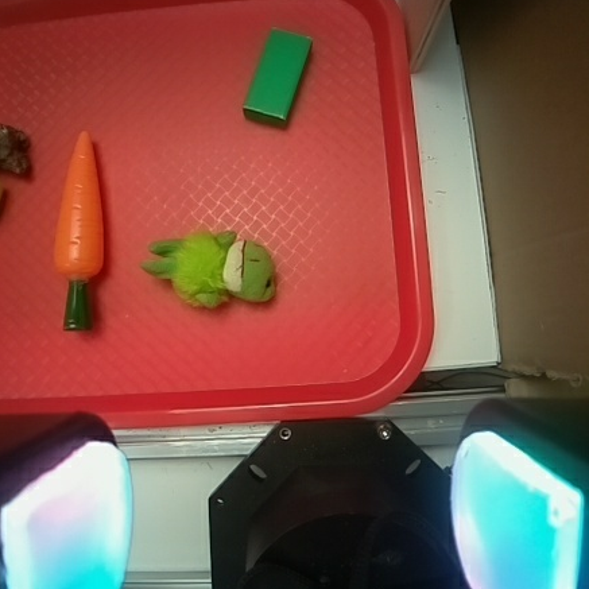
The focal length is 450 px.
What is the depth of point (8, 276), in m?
0.277
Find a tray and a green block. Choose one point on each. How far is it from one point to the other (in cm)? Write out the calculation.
Tray: at (140, 61), depth ≈ 28.4 cm
Green block: at (275, 84), depth ≈ 26.9 cm
Offset in the image plane ≈ 9.1 cm
Depth offset = 28.4 − 26.9 = 1.5 cm
Straight-line distance = √(offset in the image plane² + depth offset²) = √(9.1² + 1.5²) = 9.2 cm
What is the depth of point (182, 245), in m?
0.252
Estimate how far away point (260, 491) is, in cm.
23.7
